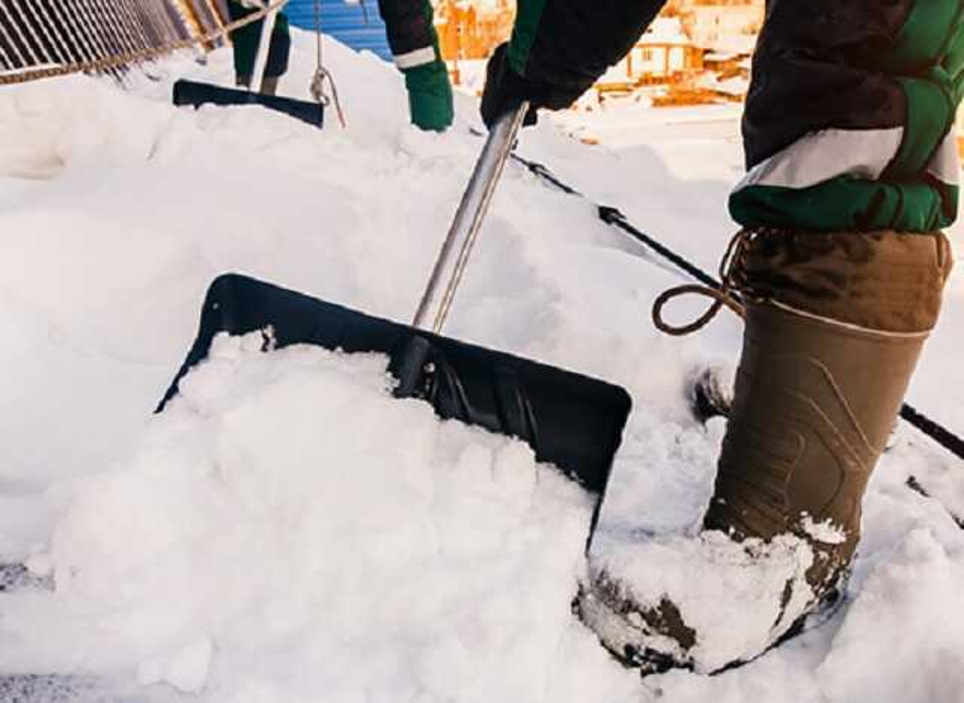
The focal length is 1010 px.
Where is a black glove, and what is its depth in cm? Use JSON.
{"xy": [517, 91], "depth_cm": 116.4}
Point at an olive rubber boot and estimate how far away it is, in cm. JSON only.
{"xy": [799, 417], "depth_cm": 87.5}
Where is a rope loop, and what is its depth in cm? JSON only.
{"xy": [713, 292], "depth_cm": 94.6}
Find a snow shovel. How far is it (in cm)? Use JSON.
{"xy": [439, 359], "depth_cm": 99.4}
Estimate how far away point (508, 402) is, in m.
0.972
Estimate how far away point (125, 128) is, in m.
1.692
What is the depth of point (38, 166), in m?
1.639
